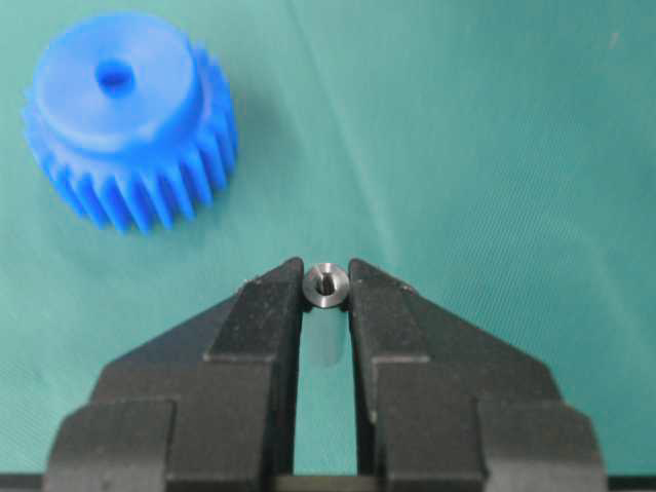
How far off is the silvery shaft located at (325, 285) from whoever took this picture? 14.4 cm
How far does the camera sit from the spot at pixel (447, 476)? 7.8 cm
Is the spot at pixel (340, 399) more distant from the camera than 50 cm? no
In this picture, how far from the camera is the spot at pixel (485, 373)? 9.2 cm
